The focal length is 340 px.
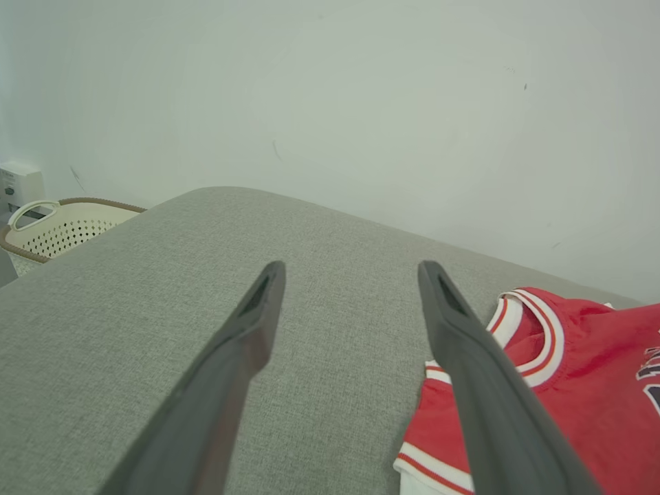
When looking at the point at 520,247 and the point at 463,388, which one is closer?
the point at 463,388

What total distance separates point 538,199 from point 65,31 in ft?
2.98

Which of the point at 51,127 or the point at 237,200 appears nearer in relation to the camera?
the point at 237,200

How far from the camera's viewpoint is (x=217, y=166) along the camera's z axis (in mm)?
651

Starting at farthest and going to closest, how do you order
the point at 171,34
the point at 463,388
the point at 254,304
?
the point at 171,34 → the point at 254,304 → the point at 463,388

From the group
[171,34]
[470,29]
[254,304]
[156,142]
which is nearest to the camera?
[254,304]

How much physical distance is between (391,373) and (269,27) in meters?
0.56

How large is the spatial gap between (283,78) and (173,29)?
0.682 ft

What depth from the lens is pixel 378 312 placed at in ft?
0.92

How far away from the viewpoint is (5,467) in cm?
15.5

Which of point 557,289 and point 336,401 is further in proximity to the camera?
point 557,289

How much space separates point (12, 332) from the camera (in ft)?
0.71

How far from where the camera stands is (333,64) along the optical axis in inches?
21.32

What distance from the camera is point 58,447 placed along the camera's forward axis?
16.7 centimetres

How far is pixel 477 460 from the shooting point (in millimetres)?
62

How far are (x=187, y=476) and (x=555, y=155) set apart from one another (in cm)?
65.1

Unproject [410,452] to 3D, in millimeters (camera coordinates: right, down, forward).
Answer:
(42, 107, 175)

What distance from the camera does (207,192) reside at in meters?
0.47

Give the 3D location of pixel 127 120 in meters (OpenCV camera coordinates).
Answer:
(-0.392, -0.245, 0.647)

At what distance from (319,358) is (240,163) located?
1.634 feet

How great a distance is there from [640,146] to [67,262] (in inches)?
30.64

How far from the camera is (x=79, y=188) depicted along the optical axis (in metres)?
0.73

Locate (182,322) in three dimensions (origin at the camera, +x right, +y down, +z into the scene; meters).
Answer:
(-0.104, 0.053, 0.240)
